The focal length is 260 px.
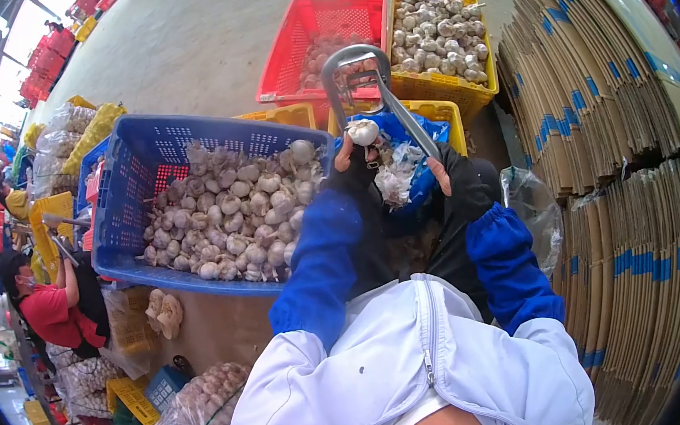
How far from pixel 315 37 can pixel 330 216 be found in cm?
107.6

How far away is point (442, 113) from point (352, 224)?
0.502 meters

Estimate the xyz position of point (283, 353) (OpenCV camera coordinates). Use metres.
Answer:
(-0.065, 0.166, 0.263)

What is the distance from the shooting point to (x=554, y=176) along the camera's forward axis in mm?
548

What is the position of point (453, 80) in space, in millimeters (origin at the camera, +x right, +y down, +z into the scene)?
(365, -414, 677)

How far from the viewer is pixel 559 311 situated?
25.9 cm

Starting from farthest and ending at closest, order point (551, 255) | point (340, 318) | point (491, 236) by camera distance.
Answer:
point (551, 255) > point (340, 318) > point (491, 236)

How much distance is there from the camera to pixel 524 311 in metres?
0.280

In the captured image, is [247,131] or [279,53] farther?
[279,53]

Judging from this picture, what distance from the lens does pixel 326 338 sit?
330mm

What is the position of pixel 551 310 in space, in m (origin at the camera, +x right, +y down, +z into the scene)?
(0.313, 0.148, 0.260)

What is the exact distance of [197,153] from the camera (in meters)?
0.614

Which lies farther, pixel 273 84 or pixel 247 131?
pixel 273 84

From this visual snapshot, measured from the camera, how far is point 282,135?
2.059ft

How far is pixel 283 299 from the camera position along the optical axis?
0.358m

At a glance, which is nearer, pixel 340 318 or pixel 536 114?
pixel 340 318

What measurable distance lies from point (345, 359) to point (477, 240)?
246 millimetres

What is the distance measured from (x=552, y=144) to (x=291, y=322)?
80.7 centimetres

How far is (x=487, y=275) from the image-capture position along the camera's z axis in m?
0.343

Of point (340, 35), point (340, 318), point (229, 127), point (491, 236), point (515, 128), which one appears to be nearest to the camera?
point (491, 236)

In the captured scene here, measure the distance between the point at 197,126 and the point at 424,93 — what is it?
2.446 ft

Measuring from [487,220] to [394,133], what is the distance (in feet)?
1.365

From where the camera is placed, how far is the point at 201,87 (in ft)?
3.958
